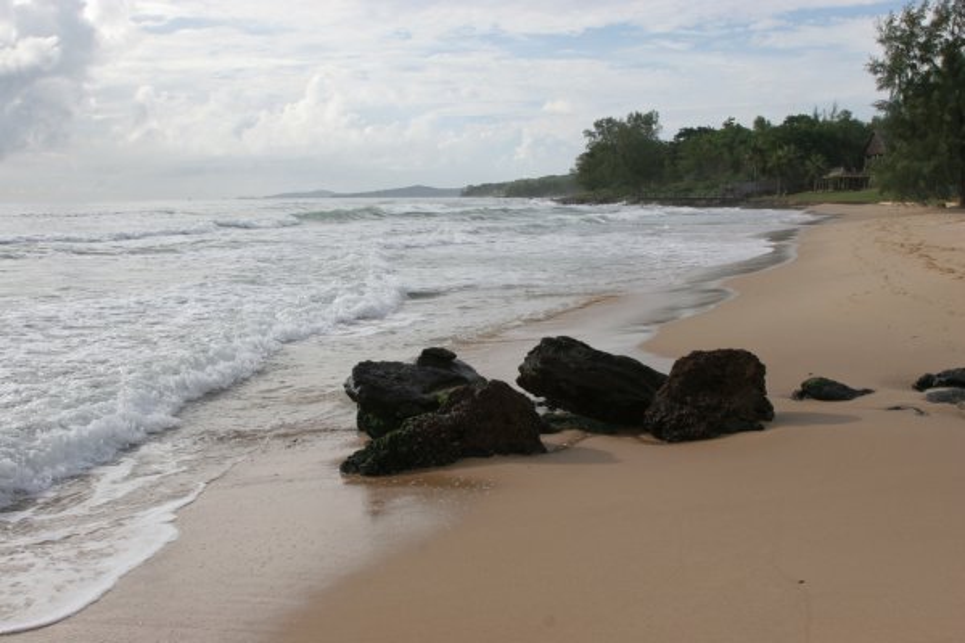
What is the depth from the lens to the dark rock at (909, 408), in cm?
603.1
